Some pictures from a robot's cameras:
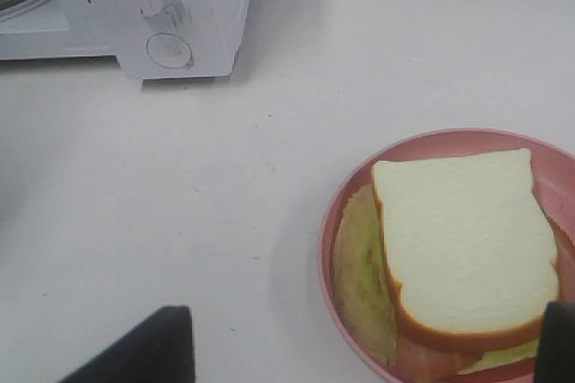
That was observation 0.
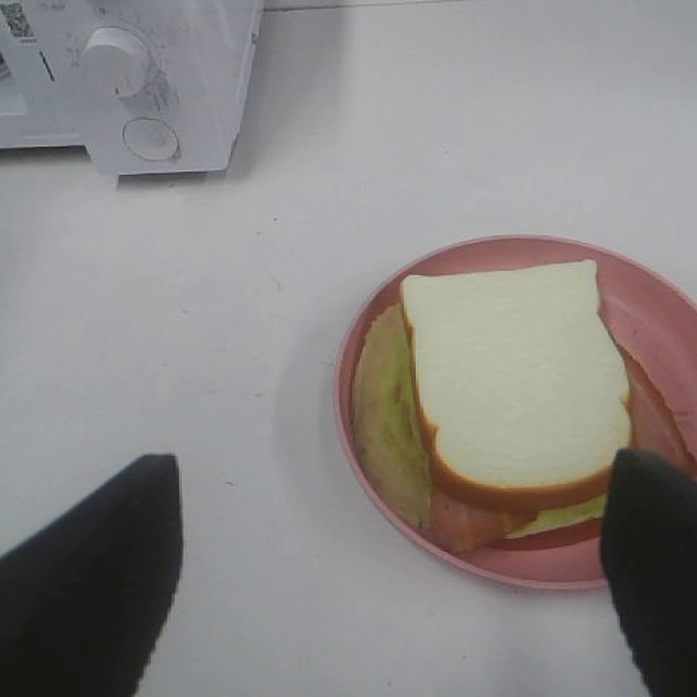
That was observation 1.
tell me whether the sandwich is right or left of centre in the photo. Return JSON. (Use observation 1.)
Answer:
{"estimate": "right"}
